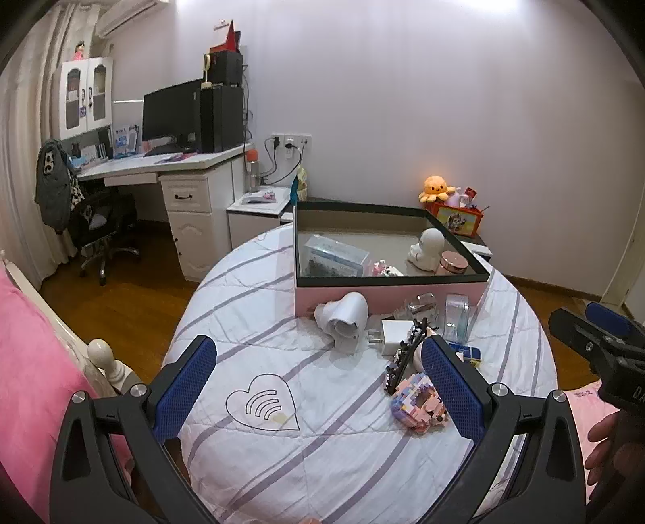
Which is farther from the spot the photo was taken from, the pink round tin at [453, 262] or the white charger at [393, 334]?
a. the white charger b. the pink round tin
b
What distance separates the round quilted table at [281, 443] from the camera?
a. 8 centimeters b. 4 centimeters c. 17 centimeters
c
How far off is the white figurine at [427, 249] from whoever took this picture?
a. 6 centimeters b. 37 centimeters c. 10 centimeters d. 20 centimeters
b
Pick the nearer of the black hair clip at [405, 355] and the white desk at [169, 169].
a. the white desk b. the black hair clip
b
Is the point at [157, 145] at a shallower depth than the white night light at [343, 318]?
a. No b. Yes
a
